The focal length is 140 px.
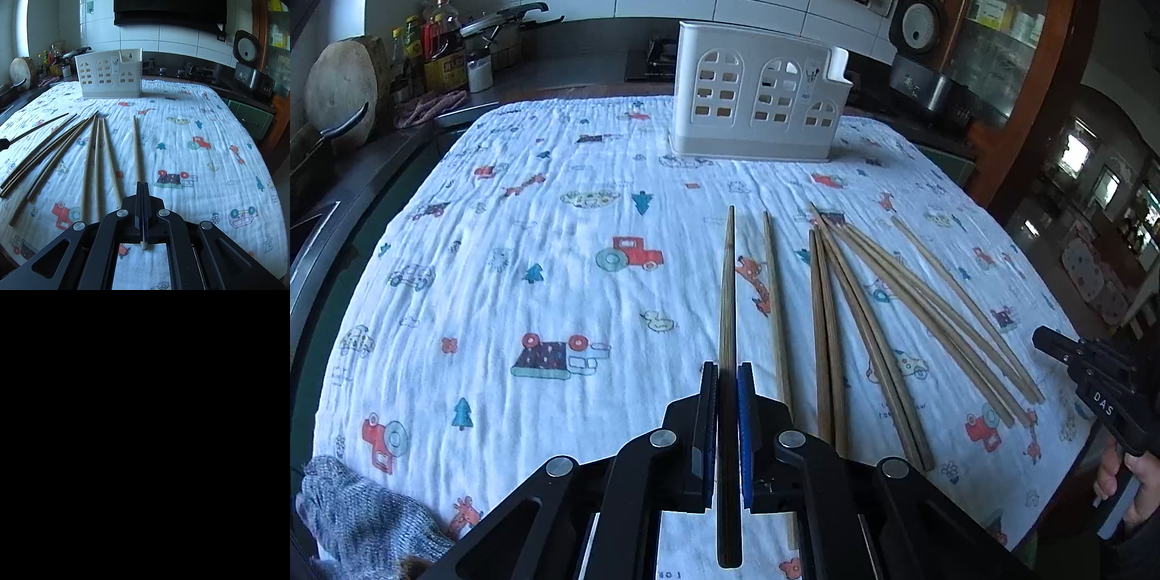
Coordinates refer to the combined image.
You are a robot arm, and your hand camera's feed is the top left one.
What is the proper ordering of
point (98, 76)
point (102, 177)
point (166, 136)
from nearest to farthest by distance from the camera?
point (102, 177)
point (166, 136)
point (98, 76)

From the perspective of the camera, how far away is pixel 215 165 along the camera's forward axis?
193 mm

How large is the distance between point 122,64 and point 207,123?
0.259 m

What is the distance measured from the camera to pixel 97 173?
0.560 ft

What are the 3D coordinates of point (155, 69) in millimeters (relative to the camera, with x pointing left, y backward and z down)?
(-72, -841, -519)

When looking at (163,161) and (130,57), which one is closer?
(163,161)

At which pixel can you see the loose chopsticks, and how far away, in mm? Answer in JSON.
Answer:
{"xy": [97, 156], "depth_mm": 194}

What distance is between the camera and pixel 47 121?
286 mm

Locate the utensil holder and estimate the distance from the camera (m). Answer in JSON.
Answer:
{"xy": [108, 75], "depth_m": 0.335}

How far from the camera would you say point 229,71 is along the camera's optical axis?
935mm

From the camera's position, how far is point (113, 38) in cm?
92.2

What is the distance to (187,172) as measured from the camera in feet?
0.599

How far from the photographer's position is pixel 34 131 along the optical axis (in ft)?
0.827

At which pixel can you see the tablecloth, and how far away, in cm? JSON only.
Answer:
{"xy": [196, 156], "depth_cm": 20.7}

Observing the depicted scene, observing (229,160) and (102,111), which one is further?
(102,111)

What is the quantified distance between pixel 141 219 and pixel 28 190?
18.3 cm

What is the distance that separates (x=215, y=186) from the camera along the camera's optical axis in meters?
0.164

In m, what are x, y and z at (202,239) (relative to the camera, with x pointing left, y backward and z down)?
(-0.031, -0.056, 0.050)

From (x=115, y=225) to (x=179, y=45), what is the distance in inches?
49.62

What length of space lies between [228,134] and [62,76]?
1.138m
